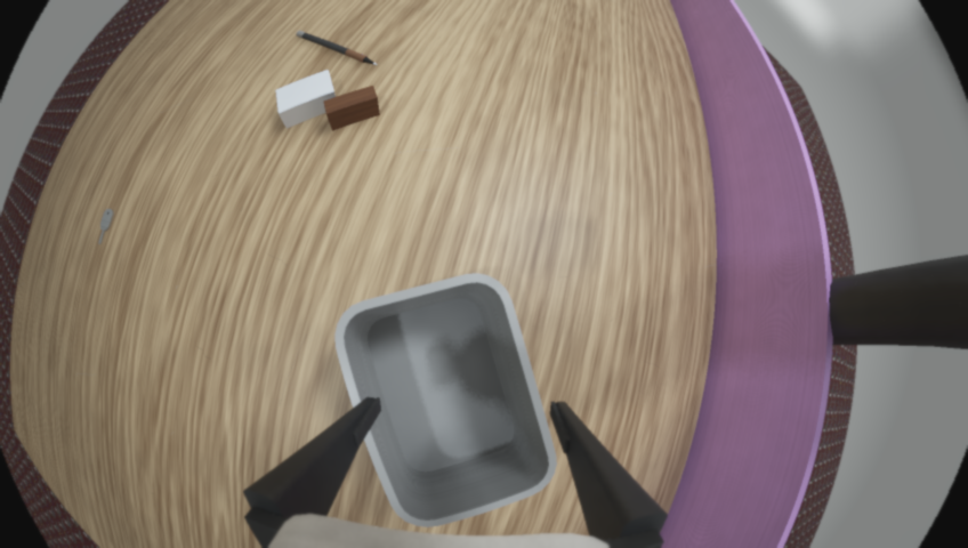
Need to align with the block at pixel (x=304, y=98): what's my horizontal and vertical correction?
Options: 6 inches to the right, then 9 inches up | 6 inches to the left, then 9 inches down | 6 inches to the left, then 9 inches up | 6 inches to the right, then 9 inches down

6 inches to the left, then 9 inches up

left or right for the bin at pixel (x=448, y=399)
Options: right | left

left

Please tell me how far I should go up or down in the gripper frame to center on the pen.
Options: 12 inches up | 12 inches down

12 inches up

How far should I advance the hand so its fingertips are level with the block at pixel (x=352, y=107)?
Options: 5 inches | 7 inches | 3 inches | 11 inches

5 inches

Find the depth of the bin.
Options: 5 inches | 9 inches | 18 inches

9 inches

side-to-side offset of the block at pixel (x=352, y=107) from fingertips
Options: 4 inches to the right | 4 inches to the left

4 inches to the left

Measured only along the gripper's pointing direction, how far away from the fingertips is the pen?
Options: 7 inches | 13 inches

7 inches

How much more must the gripper move forward for its fingers to be level with the block at pixel (x=304, y=98)?
Options: 5 inches | 3 inches | 14 inches | 8 inches

5 inches

